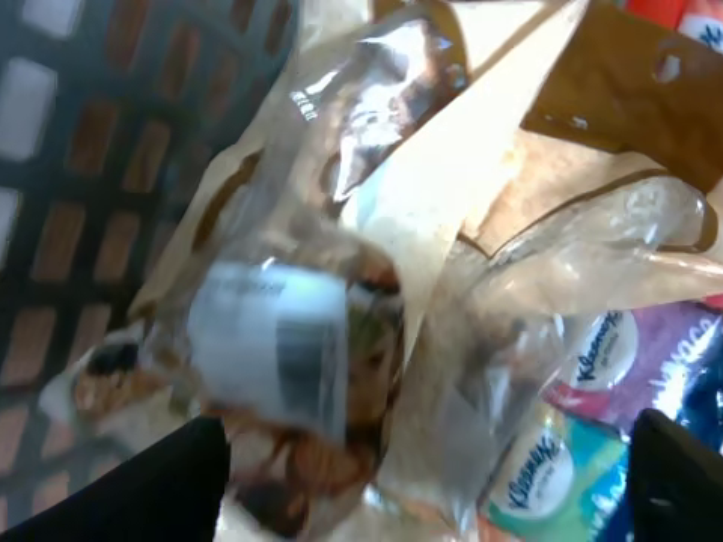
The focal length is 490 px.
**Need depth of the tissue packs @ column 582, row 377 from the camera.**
16.8 centimeters

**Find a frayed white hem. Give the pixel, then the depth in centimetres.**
I can't tell, because I don't see any frayed white hem.

